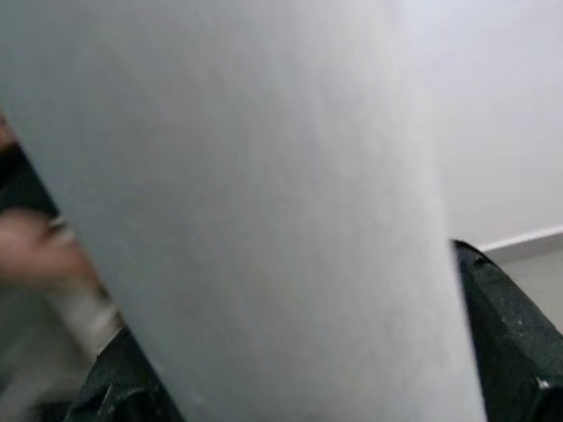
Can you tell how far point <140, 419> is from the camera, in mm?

62 mm

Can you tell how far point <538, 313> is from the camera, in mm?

66 mm

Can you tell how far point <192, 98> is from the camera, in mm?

43 mm

